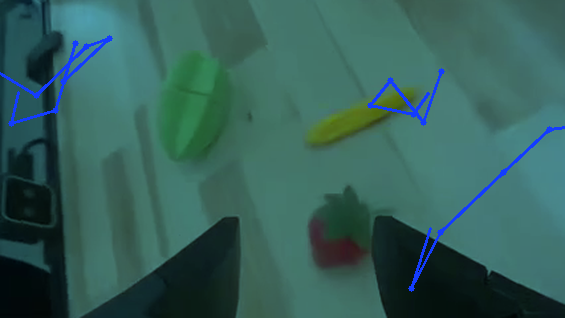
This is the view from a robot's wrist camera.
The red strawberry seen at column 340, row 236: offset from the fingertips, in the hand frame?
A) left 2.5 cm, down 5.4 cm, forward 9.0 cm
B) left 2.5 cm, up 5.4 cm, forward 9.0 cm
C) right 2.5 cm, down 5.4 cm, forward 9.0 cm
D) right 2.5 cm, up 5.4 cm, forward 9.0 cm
C
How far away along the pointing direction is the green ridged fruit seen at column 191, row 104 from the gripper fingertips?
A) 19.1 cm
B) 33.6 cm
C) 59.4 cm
A
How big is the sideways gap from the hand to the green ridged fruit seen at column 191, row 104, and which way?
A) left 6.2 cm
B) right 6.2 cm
A
